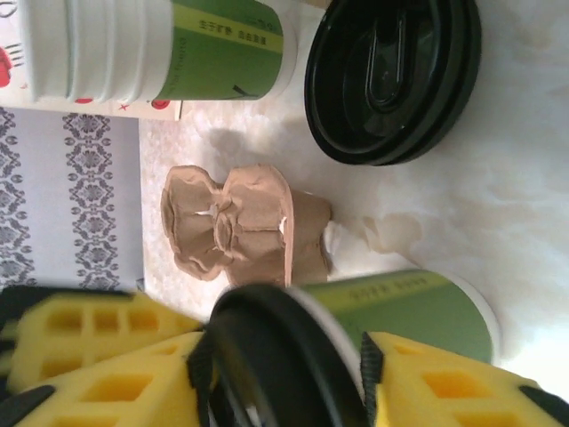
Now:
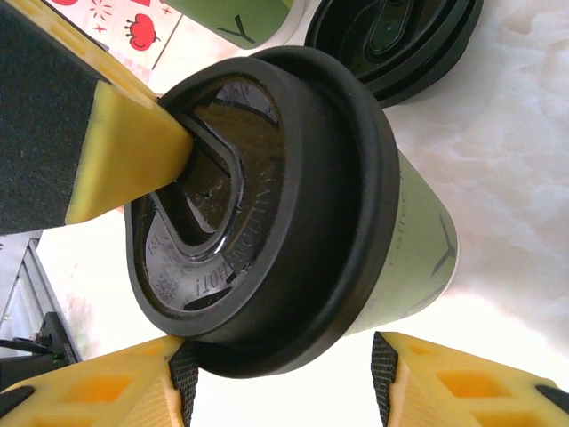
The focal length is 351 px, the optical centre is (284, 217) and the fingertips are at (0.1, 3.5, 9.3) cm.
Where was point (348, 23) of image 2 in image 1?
[343, 69]
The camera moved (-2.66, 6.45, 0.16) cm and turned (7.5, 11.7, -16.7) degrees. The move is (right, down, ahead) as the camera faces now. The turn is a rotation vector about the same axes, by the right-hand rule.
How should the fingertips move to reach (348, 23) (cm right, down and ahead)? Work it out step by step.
Match in image 1: (343, 69)
Lens distortion: small
Corrected for the turn = (343, 69) rotated by (-7.5, -11.7, 16.7) degrees = (302, 134)
Parallax in y = 134 - 23 = 111 px
Pixels from centre = 134 - 217 = -83 px
Depth = (focal length · move down - pixels from centre · move ahead) / parallax = (351 · 6.45 - (-83) · 0.16) / 111 = (2263.95 - (-13.28)) / 111 = 2277.23 / 111 = 20.5 cm
Right of the camera = (x - centre x) · depth / focal length = (348 - 284) · 20.5 / 351 = 3.7 cm
Down from the camera = (y - centre y) · depth / focal length = (23 - 217) · 20.5 / 351 = -11.3 cm
From the fingertips = (right, down, depth) - fingertips = (3.7, -11.3, 20.5) - (0.1, 3.5, 9.3) = (3.6, -14.8, 11.2) cm
Would closing now pinch that exact spot? no
